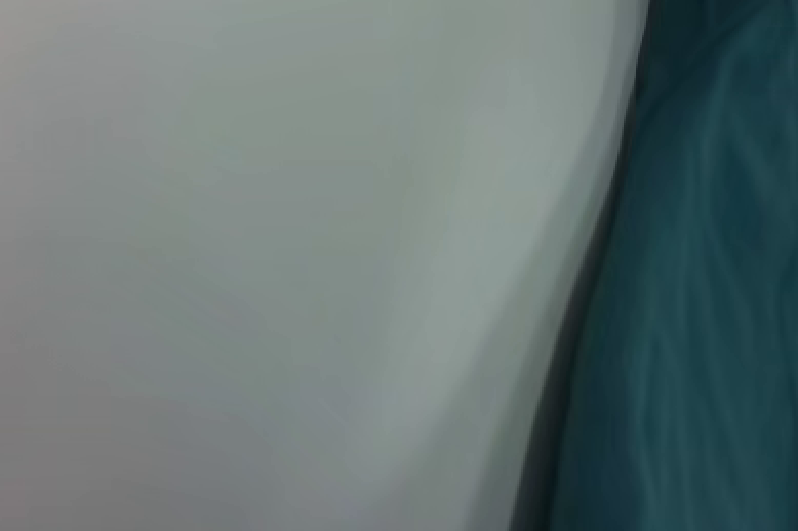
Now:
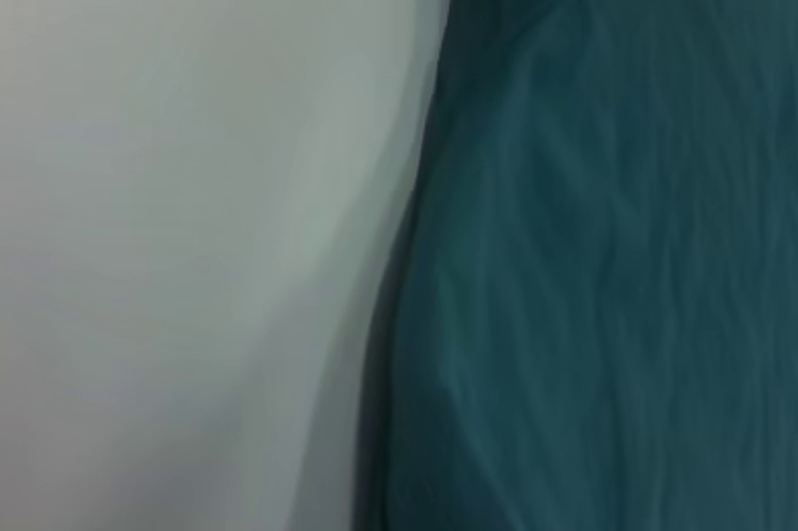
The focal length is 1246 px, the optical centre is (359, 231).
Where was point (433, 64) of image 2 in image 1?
[634, 63]
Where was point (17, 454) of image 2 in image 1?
[281, 409]
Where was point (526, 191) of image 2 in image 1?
[719, 193]
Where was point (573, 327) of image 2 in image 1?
[758, 331]
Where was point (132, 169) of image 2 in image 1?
[376, 149]
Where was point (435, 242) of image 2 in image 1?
[638, 238]
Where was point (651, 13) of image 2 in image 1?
out of view
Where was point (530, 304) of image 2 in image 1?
[719, 305]
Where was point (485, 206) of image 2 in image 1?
[685, 204]
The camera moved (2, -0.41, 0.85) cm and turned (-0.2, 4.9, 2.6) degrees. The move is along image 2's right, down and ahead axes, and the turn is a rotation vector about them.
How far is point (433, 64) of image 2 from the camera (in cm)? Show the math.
Same point in image 1: (634, 63)
Lens distortion: small
Without the rotation = (634, 63) rotated by (0.2, -4.9, -2.6) degrees = (516, 51)
Parallax in x = 516 - 433 = 83 px
Pixels from centre = 516 - 359 = 157 px
Depth = (focal length × move right - pixels from centre × move ahead) / parallax = (1246 × 2 - 157 × 0.85) / 83 = (2492 - 133.45) / 83 = 2358.55 / 83 = 28.4 cm
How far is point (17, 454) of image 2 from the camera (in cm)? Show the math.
Same point in image 1: (281, 409)
Lens distortion: small
Without the rotation = (281, 409) rotated by (0.2, -4.9, -2.6) degrees = (181, 412)
Parallax in x = 181 - 17 = 164 px
Pixels from centre = 181 - 359 = -178 px
Depth = (focal length × move right - pixels from centre × move ahead) / parallax = (1246 × 2 - (-178) × 0.85) / 164 = (2492 - (-151.3)) / 164 = 2643.3 / 164 = 16.1 cm
